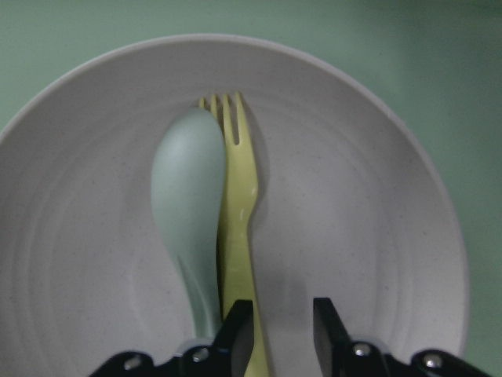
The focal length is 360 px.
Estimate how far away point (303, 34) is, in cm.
16.9
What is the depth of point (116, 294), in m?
0.169
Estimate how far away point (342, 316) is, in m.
0.166
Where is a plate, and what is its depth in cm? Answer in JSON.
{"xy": [354, 227], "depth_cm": 16.5}
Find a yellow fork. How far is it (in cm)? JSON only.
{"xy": [241, 184], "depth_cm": 16.0}
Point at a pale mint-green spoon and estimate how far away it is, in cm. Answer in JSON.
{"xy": [189, 161], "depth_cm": 15.0}
